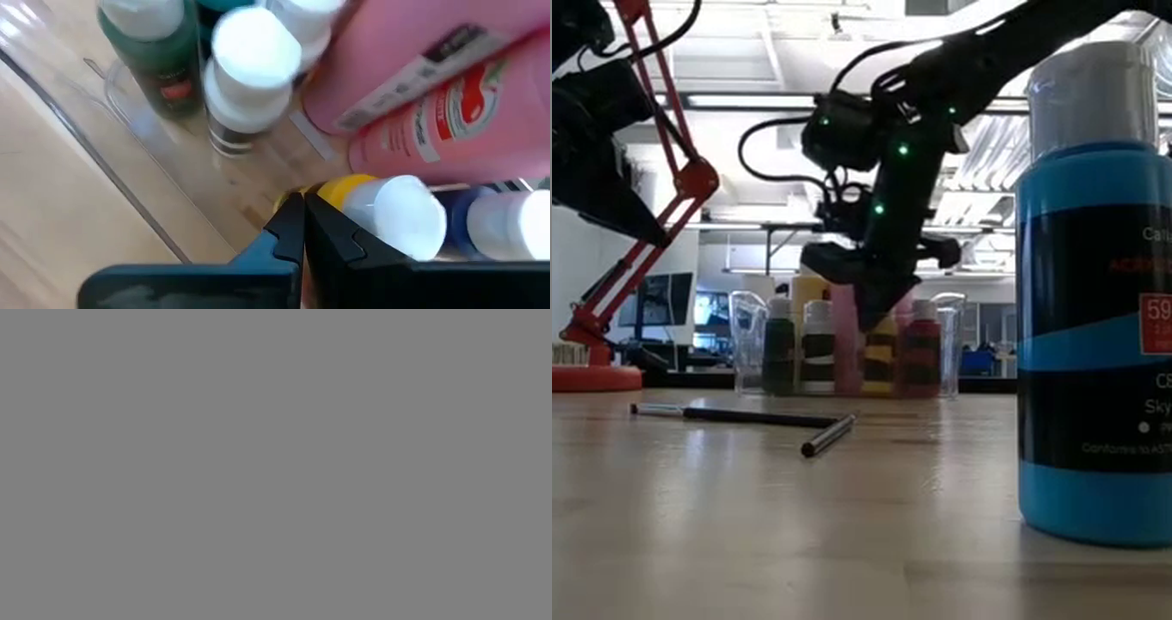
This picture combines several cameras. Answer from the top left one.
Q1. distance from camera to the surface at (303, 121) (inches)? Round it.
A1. 8 in from the camera.

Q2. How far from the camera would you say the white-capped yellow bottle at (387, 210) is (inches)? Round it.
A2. 3 in or so.

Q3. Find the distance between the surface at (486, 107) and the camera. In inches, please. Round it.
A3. The depth is 4 in.

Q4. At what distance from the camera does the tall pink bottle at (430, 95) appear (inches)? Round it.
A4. Its depth is about 5 in.

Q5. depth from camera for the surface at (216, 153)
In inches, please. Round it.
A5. 7 in, roughly.

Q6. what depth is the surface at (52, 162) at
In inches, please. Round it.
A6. That's 6 in.

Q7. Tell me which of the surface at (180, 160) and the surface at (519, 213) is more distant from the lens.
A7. I'd go with the surface at (180, 160).

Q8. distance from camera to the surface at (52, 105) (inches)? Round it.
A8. It's 6 in away.

